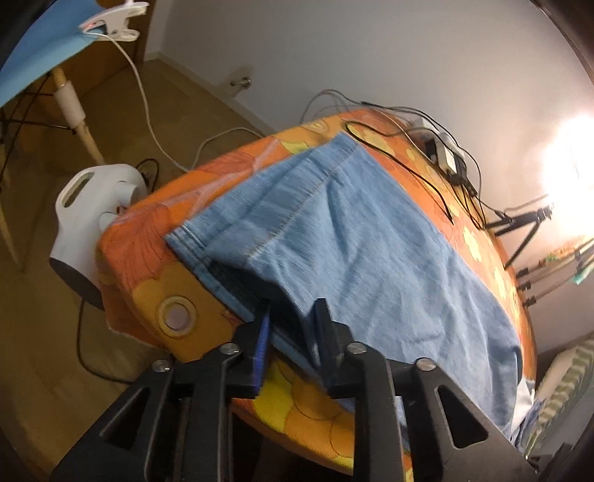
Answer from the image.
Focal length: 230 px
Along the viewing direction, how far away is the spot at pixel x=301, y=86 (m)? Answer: Approx. 0.557 metres
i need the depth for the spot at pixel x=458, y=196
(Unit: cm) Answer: Approx. 36.5 centimetres
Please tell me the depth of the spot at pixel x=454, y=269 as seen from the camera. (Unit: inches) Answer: Approx. 8.3 inches
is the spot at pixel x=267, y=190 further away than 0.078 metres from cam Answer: Yep
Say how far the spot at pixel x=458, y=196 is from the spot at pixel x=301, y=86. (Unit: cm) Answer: Approx. 52.0 centimetres
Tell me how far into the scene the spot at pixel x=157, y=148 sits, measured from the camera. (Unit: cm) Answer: Approx. 52.7 centimetres
